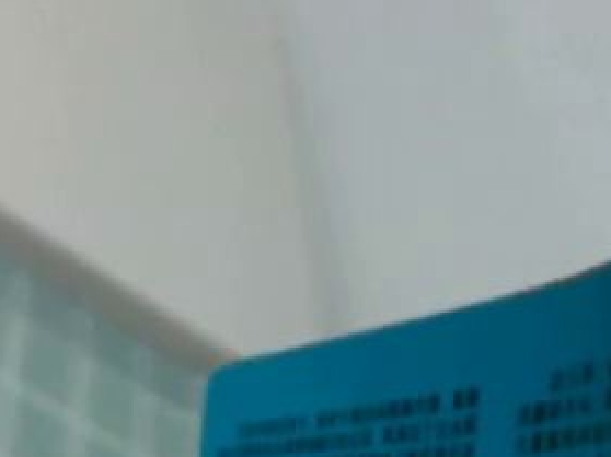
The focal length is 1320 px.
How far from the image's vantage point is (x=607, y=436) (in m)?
0.151

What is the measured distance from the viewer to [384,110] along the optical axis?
81.5 centimetres

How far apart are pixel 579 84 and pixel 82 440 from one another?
0.328 metres

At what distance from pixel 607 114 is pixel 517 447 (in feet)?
1.860

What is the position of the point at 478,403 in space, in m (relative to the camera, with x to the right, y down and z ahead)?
(0.023, 0.023, 0.171)

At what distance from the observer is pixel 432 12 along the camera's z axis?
82.0 cm

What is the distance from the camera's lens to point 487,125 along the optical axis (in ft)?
2.481

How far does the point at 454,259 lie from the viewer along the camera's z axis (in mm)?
733

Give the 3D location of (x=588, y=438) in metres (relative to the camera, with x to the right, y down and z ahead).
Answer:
(0.033, 0.025, 0.153)

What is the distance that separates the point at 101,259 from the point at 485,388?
1.600ft

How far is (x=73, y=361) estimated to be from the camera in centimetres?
64.2

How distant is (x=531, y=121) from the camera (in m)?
0.738

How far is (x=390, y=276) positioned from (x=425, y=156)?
0.248 ft

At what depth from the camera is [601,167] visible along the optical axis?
27.40 inches

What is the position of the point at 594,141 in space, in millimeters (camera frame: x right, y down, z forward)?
(153, -46, 705)

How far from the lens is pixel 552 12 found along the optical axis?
2.484 feet

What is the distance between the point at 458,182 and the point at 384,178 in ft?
0.182
